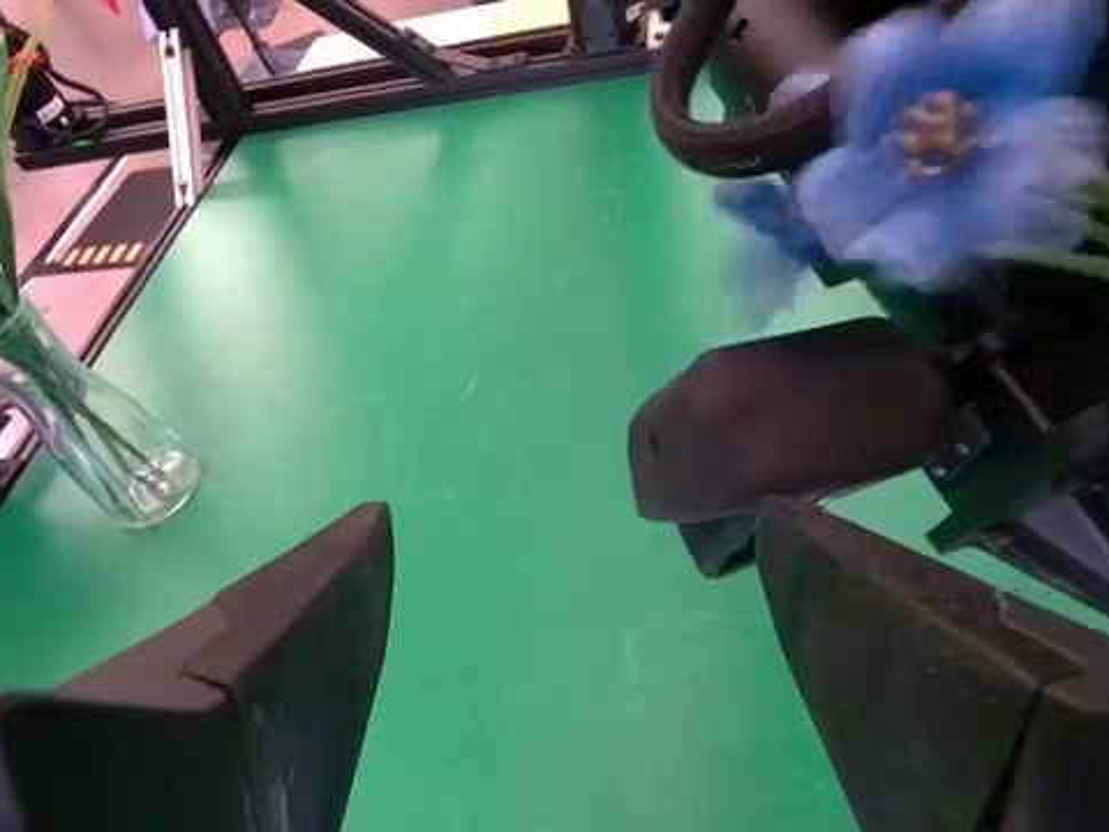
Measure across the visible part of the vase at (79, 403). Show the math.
Real size ≈ 4.5 cm
Opposite edges: (42, 442), (103, 379)
Size in pixels = √((103 - 42)² + (442 - 379)²) = 88 px
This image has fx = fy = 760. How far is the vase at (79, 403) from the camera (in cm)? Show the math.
Distance from the camera = focal length × real size / size in pixels = 760 × 4.5 / 88 = 38.9 cm
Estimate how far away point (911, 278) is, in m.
0.125
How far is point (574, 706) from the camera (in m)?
0.315
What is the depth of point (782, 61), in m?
0.152
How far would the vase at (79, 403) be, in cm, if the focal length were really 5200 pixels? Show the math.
Distance from the camera = focal length × real size / size in pixels = 5200 × 4.5 / 88 = 265.9 cm
